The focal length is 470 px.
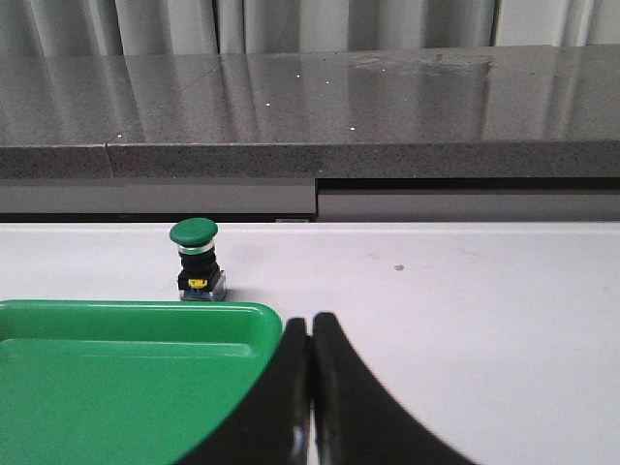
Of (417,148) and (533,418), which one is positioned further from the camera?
(417,148)

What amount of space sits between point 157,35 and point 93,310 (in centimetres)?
88.3

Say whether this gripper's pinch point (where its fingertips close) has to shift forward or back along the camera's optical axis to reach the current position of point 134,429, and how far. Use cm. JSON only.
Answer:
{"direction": "forward", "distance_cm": 19.2}

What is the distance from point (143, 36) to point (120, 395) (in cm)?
96.9

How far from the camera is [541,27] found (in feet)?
3.207

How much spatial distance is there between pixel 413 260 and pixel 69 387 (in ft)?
1.027

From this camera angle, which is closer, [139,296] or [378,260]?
[139,296]

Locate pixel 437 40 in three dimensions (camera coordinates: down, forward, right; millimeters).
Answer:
(-386, 1013, 262)

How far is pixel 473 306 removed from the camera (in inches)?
15.92

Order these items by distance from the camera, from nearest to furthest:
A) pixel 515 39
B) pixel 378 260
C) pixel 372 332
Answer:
pixel 372 332, pixel 378 260, pixel 515 39

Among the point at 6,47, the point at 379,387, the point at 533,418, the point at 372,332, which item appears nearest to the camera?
the point at 379,387

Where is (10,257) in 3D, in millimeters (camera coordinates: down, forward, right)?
(37, 511, -324)

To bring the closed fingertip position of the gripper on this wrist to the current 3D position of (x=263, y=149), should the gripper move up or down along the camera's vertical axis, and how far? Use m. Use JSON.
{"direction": "up", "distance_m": 0.109}

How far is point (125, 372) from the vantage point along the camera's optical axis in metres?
0.355

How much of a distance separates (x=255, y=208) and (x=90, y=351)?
9.38 inches

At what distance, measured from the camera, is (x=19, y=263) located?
49.9 cm

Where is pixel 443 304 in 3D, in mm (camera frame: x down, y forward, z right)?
(71, 409, 111)

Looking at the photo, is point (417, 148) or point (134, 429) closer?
point (134, 429)

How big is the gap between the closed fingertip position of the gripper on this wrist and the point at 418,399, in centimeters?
23.3

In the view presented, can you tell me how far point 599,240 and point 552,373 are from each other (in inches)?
8.34

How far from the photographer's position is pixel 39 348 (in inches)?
15.03

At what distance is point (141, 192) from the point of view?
0.553m

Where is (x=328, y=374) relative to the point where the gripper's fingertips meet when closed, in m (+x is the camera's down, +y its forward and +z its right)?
(-0.004, -0.032, 0.002)

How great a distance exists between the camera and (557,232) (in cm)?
50.5

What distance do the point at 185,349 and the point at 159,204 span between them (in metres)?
0.236

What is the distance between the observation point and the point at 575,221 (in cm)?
52.3

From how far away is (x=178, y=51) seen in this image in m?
1.089
